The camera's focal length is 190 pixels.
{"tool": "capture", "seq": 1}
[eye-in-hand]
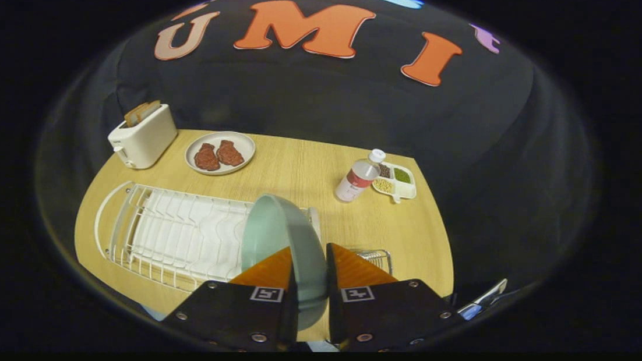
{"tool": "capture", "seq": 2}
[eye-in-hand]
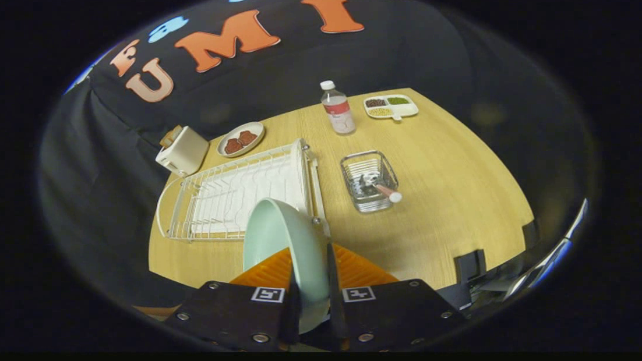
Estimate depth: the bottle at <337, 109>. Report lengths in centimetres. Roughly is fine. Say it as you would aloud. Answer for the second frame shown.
Forty-two centimetres.

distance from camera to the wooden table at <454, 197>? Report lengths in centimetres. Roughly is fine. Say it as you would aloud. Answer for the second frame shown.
Thirty-two centimetres.

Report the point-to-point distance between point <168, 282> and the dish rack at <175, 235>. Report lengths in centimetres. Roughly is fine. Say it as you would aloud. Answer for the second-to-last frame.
Twelve centimetres.

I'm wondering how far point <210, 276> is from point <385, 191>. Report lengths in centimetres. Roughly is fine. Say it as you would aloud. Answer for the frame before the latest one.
Forty-nine centimetres.

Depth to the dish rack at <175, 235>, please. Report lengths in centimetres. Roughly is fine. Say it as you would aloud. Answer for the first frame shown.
Twenty-nine centimetres.

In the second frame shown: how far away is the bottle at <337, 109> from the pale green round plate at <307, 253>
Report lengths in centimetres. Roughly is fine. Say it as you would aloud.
Forty centimetres.

